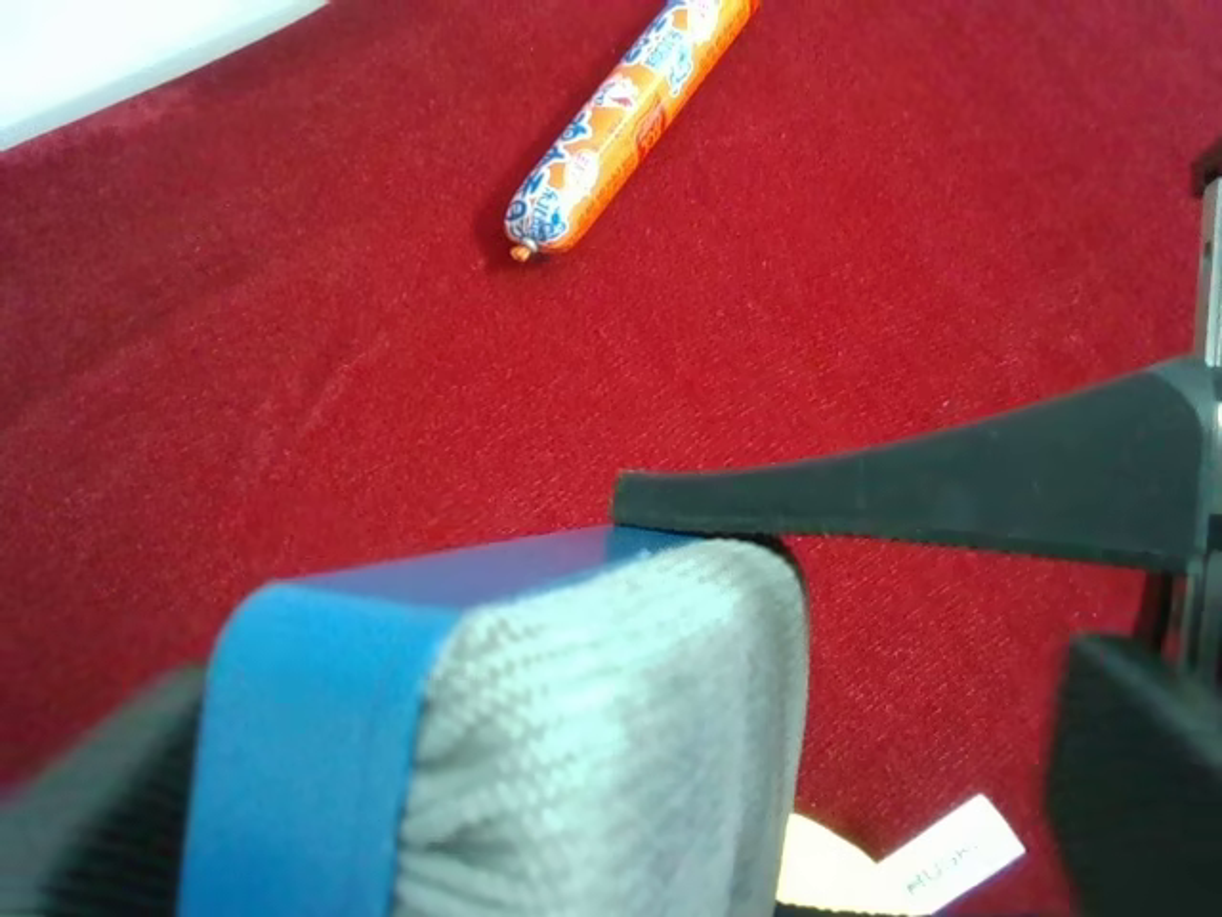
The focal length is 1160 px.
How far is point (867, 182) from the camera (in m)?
0.478
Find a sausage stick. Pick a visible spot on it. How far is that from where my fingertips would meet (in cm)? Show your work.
Where the fingertips would meet: pixel (652, 731), depth ≈ 12.0 cm
Sausage stick: pixel (623, 115), depth ≈ 41.9 cm
Ahead = object depth − fingertip depth = 41.9 − 12.0 = 29.9 cm
Right of the fingertips ≈ -0.1 cm
Down from the fingertips ≈ -15.2 cm
Distance = √(ahead² + right² + down²) = √(29.9² + (-0.1)² + (-15.2)²) = 33.5 cm
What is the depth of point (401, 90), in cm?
43.5
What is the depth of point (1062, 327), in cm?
47.9
